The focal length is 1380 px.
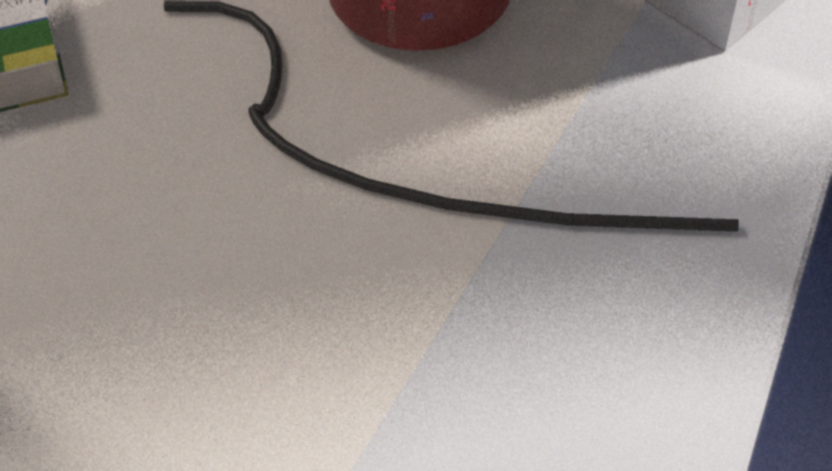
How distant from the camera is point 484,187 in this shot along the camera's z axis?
1.614ft

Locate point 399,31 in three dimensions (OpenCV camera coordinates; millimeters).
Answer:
(-6, -76, 516)

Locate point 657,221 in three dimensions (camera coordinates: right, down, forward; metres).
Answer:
(0.083, -0.005, 0.476)

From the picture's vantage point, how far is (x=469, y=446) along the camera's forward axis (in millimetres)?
432

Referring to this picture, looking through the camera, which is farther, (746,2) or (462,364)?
(746,2)

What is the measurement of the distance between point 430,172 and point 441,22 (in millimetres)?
59

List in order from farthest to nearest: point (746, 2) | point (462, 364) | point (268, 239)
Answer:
point (746, 2) > point (268, 239) > point (462, 364)

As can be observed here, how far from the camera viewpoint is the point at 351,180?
49.0cm

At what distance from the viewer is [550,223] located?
0.480m

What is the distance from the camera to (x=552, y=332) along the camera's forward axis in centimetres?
45.6

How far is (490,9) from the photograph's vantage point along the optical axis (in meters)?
0.522

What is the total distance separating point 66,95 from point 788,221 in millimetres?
269

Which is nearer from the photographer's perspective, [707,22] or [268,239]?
[268,239]

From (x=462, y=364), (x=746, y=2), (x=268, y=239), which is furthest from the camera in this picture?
(x=746, y=2)

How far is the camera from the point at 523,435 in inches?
17.09

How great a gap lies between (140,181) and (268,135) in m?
0.049

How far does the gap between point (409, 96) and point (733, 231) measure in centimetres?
13.0

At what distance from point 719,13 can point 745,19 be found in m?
0.013

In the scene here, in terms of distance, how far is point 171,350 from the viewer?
0.455m

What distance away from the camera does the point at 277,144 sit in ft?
1.644

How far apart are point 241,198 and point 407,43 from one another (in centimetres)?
8.9

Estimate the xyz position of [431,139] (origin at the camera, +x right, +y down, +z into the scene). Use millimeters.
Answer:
(6, -35, 505)

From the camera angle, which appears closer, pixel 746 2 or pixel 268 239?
pixel 268 239
